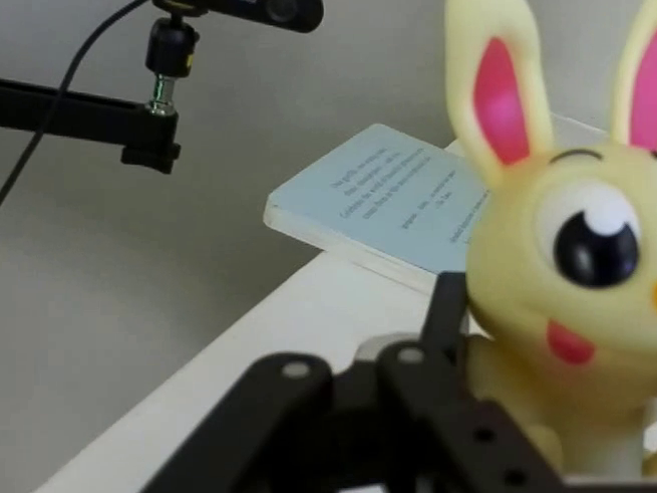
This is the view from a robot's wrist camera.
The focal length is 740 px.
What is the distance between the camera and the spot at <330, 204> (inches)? Approx. 15.4in.
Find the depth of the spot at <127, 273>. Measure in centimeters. Approx. 105.8cm.
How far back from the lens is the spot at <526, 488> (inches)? Approx. 3.4in.
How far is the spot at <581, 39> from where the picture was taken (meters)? Approx. 0.717m.
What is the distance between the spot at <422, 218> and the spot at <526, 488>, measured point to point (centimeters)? Approx. 32.0cm.
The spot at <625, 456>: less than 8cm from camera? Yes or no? No.
